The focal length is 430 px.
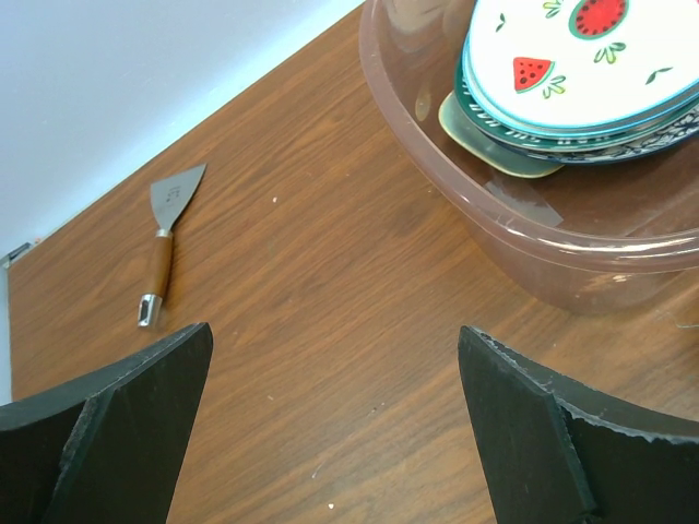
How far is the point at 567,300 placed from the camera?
0.325 meters

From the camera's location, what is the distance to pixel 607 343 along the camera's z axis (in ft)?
1.000

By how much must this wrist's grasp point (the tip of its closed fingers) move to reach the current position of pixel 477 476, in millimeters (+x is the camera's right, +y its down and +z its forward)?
(94, 125, 151)

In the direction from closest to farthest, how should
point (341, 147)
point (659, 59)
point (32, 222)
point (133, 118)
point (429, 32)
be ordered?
point (659, 59)
point (429, 32)
point (341, 147)
point (133, 118)
point (32, 222)

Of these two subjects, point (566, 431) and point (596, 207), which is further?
point (596, 207)

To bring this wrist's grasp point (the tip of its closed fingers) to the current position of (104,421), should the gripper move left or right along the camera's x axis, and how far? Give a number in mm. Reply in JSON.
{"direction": "left", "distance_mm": 42}

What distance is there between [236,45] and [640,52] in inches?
18.75

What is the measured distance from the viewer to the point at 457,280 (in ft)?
1.195

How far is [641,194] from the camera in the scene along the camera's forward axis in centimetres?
33.8

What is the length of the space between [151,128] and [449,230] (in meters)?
0.458

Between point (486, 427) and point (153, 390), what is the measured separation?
88mm

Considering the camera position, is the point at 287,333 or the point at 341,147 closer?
the point at 287,333

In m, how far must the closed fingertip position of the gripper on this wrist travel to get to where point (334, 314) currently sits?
0.244

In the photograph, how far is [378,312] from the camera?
1.239ft

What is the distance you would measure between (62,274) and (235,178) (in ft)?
0.891

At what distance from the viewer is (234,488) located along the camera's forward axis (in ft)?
1.170

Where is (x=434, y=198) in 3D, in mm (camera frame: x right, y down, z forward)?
(74, -64, 406)

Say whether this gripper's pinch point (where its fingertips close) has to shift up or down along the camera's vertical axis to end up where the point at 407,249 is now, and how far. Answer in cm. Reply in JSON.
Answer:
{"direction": "up", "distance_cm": 3.9}

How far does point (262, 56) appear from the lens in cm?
59.0

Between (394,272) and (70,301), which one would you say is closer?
(394,272)

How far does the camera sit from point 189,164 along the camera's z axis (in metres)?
0.560

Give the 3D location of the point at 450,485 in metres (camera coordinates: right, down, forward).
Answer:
(0.067, 0.157, 0.303)

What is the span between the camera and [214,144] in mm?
558

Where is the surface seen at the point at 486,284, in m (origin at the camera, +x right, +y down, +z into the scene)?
(0.108, 0.016, 0.354)

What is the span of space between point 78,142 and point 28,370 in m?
0.299

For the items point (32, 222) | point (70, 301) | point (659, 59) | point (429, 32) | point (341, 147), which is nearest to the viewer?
point (659, 59)

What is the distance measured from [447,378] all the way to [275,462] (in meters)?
0.159
